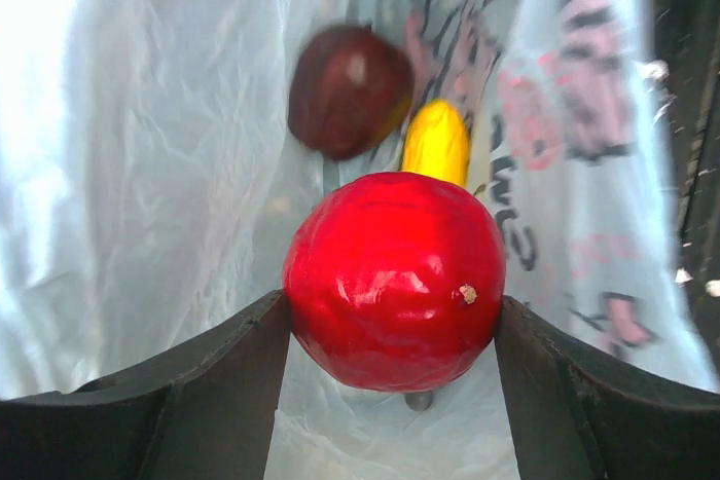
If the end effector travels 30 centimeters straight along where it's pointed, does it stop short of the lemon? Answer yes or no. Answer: No.
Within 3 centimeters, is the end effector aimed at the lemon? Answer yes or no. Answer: No.
